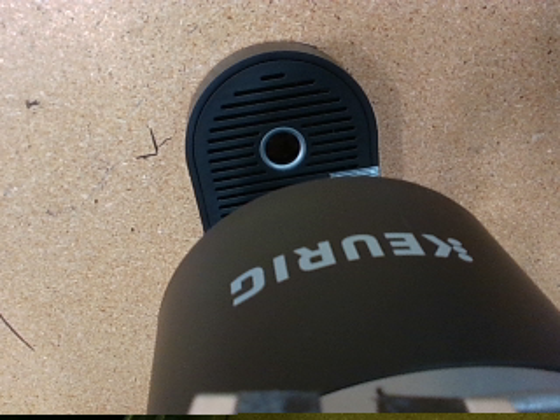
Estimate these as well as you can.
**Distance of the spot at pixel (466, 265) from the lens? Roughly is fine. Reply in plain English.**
Seen from the camera, the spot at pixel (466, 265) lies at a depth of 12 cm.

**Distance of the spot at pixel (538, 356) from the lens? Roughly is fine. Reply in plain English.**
Seen from the camera, the spot at pixel (538, 356) lies at a depth of 10 cm.

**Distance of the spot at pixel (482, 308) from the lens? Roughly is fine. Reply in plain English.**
Seen from the camera, the spot at pixel (482, 308) lies at a depth of 11 cm.

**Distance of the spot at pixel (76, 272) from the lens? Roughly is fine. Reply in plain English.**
Seen from the camera, the spot at pixel (76, 272) lies at a depth of 39 cm.

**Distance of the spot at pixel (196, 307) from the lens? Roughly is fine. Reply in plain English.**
Seen from the camera, the spot at pixel (196, 307) lies at a depth of 13 cm.

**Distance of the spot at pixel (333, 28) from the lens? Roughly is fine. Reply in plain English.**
Seen from the camera, the spot at pixel (333, 28) lies at a depth of 33 cm.

